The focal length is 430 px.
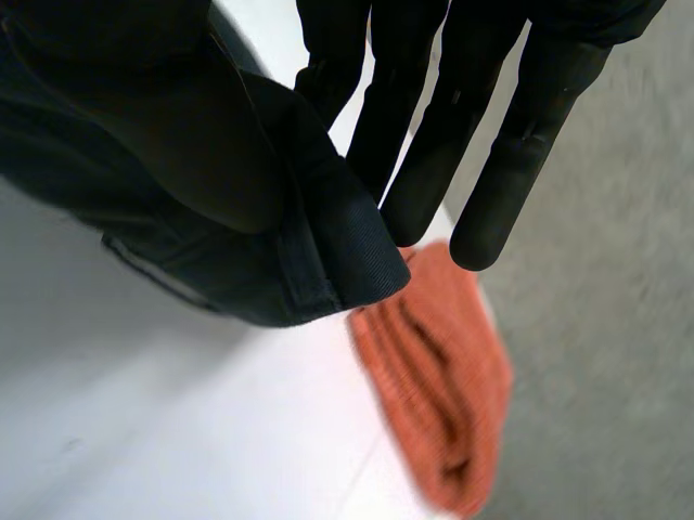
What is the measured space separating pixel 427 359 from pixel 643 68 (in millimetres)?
467

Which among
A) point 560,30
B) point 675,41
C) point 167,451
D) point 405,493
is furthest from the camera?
point 675,41

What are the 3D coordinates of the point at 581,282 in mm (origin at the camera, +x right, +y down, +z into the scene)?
(351, 38, 624)

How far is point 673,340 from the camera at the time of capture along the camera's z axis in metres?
0.595

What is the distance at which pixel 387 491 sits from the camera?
0.311 meters

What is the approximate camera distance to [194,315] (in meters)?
0.230

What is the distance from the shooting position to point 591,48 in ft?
0.324

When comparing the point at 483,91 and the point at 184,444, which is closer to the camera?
the point at 483,91

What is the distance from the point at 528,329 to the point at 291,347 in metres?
0.522

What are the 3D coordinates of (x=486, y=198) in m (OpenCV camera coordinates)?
(0.042, -0.017, 0.126)

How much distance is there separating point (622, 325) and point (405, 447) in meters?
0.460

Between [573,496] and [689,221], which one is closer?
[689,221]

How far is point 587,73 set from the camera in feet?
0.343

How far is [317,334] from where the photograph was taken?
1.011ft

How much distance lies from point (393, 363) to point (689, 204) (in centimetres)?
47.5

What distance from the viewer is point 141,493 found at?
0.589 ft

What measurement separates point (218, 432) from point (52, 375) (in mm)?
84

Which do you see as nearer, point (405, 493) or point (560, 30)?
point (560, 30)

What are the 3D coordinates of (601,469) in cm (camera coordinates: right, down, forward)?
(42.7, 35.3, 70.0)

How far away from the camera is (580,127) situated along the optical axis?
56.4 cm

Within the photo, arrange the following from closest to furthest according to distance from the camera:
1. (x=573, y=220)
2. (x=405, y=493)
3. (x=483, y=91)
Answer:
1. (x=483, y=91)
2. (x=405, y=493)
3. (x=573, y=220)

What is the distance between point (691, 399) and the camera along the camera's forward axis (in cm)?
60.8

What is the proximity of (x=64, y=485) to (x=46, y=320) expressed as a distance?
0.209 feet
